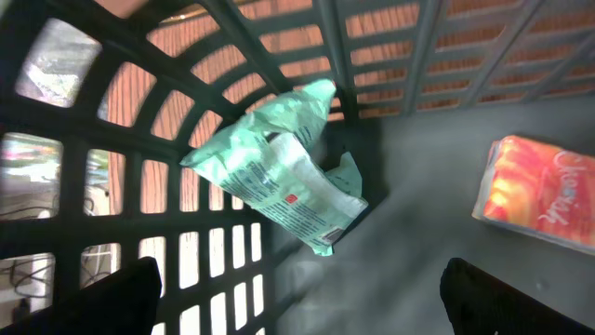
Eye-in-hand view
Question: Which sits closer to the frame's left border: the teal packet at (253, 159) or the orange foil packet at (535, 199)?
Answer: the teal packet

Question: Passing an item from the spot of the teal packet at (253, 159) to the spot of the orange foil packet at (535, 199), which image direction does it move: left or right?
Answer: right

